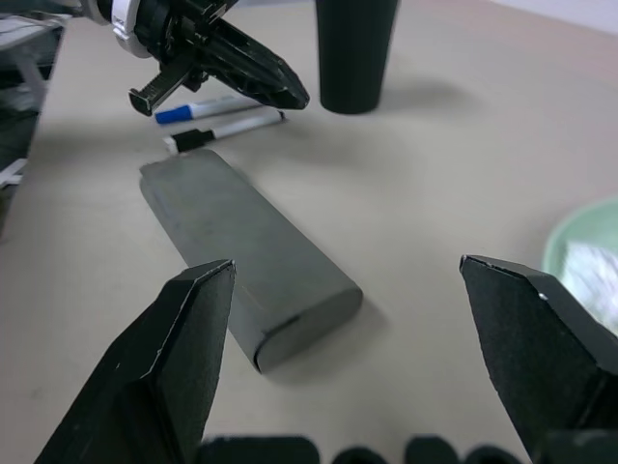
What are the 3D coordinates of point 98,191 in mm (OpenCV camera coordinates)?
(-150, -29, 274)

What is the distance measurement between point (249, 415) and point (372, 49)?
294 mm

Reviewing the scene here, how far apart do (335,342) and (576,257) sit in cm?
12.1

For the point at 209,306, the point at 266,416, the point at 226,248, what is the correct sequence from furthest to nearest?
the point at 226,248, the point at 266,416, the point at 209,306

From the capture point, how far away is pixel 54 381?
0.553ft

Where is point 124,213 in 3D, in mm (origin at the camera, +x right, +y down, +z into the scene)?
(-123, -13, 257)

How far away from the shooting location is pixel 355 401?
0.16 meters

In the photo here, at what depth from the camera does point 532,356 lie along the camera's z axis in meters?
0.07

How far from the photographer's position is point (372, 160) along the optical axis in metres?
0.29

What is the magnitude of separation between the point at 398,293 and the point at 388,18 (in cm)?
23.7

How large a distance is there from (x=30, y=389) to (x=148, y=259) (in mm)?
85

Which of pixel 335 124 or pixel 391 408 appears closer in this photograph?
pixel 391 408

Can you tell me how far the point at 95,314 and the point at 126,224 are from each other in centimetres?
7.1

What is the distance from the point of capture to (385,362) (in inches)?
6.79

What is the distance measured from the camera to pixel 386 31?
0.32 m

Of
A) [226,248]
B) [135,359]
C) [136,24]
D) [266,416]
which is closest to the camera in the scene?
[135,359]

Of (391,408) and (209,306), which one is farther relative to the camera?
(391,408)

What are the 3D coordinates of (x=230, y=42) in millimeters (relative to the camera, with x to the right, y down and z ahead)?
(-47, -122, 241)

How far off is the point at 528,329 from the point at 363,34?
29.8 cm

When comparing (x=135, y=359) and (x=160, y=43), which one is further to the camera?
(x=160, y=43)

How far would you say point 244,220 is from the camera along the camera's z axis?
0.21 meters

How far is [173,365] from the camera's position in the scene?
0.06 meters

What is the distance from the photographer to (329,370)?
17.0cm
